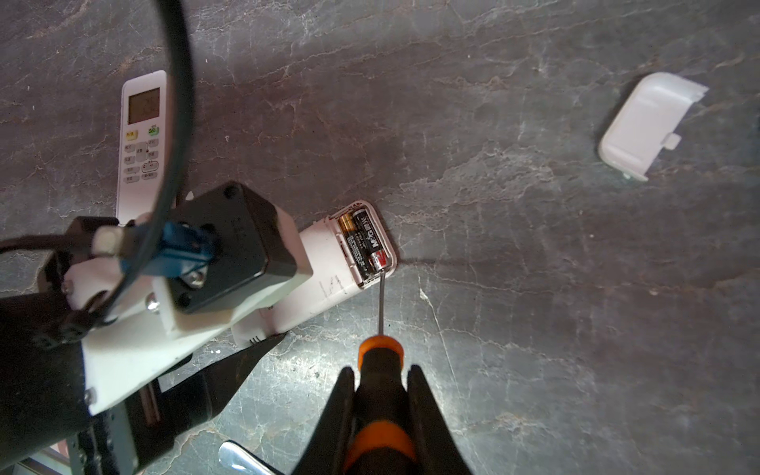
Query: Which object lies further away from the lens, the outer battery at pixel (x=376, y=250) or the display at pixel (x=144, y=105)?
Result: the display
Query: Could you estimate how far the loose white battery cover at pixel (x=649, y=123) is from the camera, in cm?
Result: 15.2 centimeters
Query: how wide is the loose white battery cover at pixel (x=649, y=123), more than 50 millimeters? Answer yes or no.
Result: no
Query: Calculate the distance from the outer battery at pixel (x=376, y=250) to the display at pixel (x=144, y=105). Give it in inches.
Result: 9.9 inches
